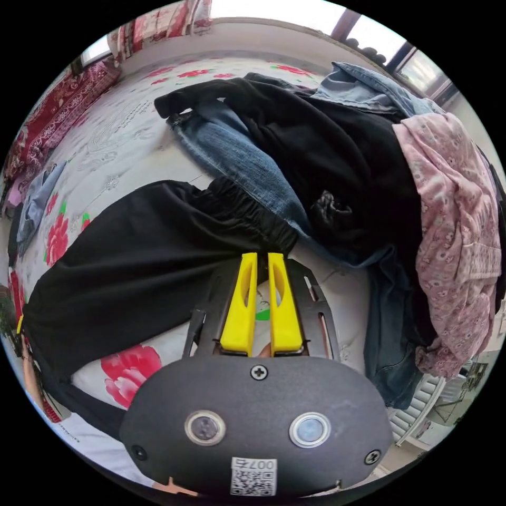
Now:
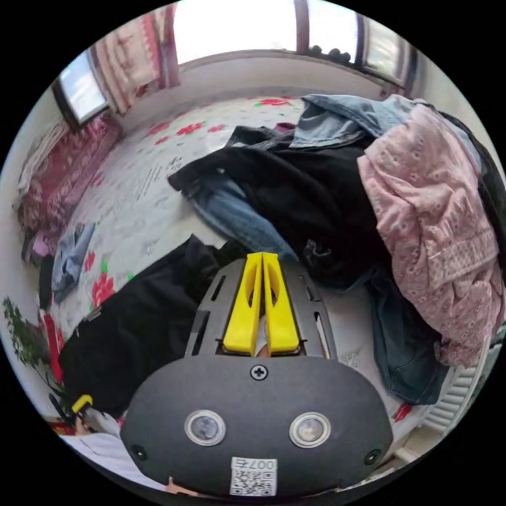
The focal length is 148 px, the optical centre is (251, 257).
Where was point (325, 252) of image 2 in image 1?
[345, 209]
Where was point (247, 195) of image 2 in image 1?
[250, 129]
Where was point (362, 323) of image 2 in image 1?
[359, 310]
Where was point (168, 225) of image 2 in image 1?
[141, 156]
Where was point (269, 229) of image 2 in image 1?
[272, 167]
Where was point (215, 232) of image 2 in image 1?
[198, 164]
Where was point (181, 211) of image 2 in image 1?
[161, 140]
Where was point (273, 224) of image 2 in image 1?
[278, 165]
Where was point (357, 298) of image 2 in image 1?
[359, 281]
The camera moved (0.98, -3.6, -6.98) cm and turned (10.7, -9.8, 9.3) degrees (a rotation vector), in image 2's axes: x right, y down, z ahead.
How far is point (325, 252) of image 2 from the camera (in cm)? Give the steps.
Same point in image 1: (345, 209)
Lens distortion: too large to triangulate
Depth: about 19.7 cm
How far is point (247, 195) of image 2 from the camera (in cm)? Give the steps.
Same point in image 1: (250, 129)
Lens distortion: too large to triangulate
Depth: about 27.5 cm
